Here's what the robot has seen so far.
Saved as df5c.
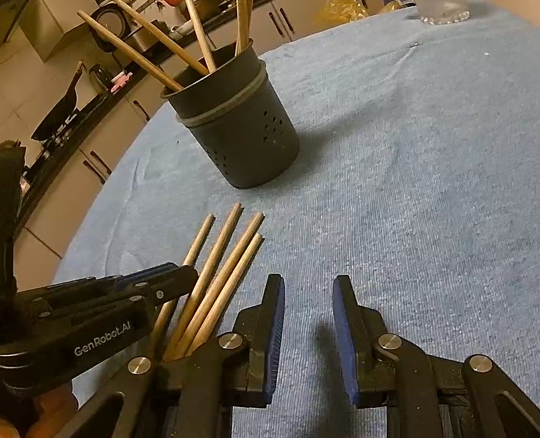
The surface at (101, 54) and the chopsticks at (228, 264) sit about 2.038 m from each other.
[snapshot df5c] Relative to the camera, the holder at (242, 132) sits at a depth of 0.208 m.
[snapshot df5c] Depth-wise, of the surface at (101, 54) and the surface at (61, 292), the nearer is the surface at (61, 292).
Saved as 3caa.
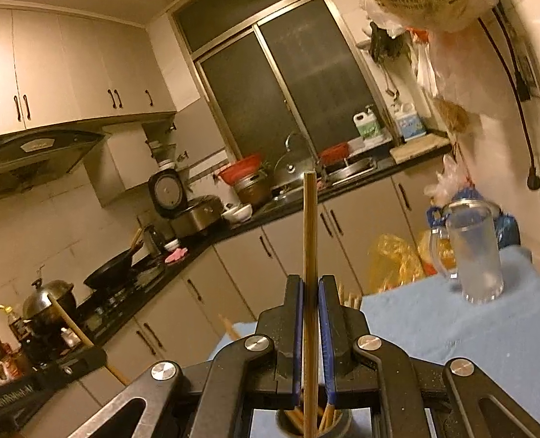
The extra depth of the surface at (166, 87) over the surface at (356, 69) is 0.319 m.
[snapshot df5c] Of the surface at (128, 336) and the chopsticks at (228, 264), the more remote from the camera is the chopsticks at (228, 264).
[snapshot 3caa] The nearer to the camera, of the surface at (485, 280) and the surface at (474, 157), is the surface at (485, 280).
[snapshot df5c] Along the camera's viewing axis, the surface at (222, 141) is 0.212 m out.
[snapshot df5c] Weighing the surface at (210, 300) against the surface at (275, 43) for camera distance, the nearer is the surface at (210, 300).
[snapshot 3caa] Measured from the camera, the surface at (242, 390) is 0.065 m away.
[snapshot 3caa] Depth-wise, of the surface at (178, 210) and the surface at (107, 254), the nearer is the surface at (107, 254).
